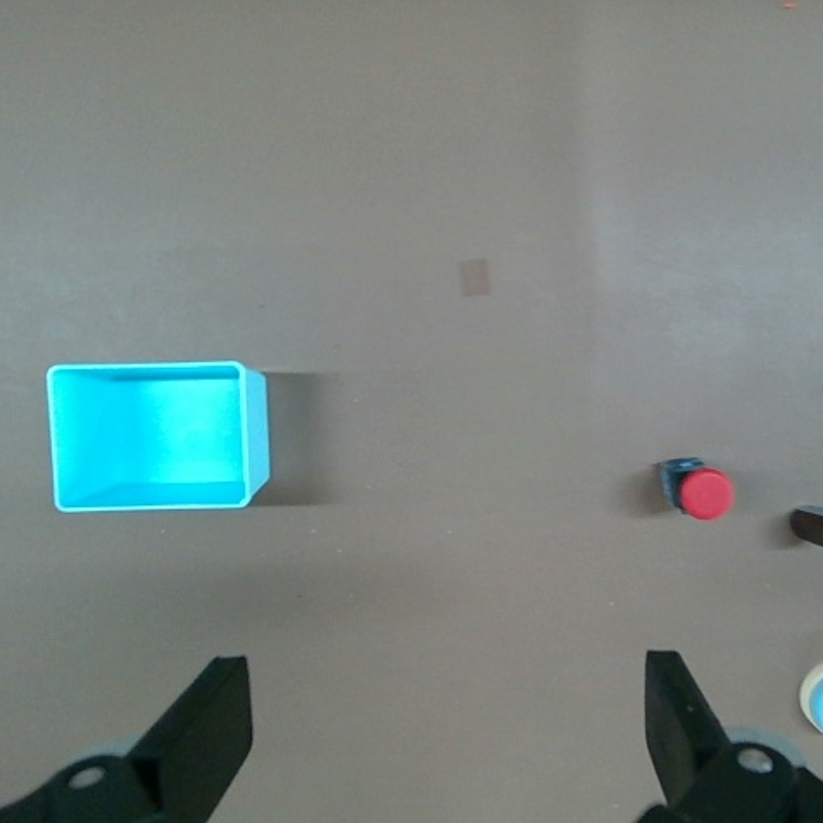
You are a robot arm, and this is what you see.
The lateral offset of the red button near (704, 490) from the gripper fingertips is 165 mm right.
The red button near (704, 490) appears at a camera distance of 491 mm.
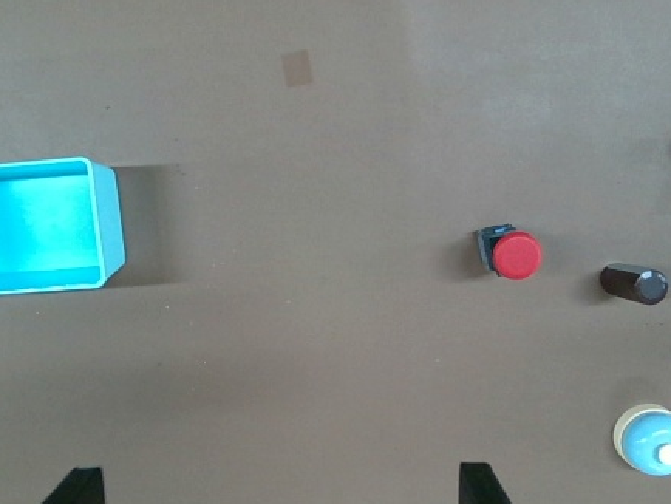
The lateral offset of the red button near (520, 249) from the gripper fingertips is 166 mm right.
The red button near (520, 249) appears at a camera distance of 476 mm.
